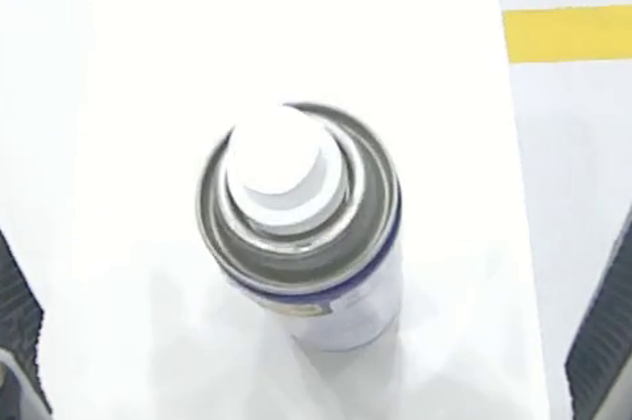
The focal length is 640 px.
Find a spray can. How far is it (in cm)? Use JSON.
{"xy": [300, 194], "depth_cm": 11.8}
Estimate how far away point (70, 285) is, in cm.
23.0
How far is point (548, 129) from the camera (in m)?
0.897
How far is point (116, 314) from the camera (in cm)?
22.4
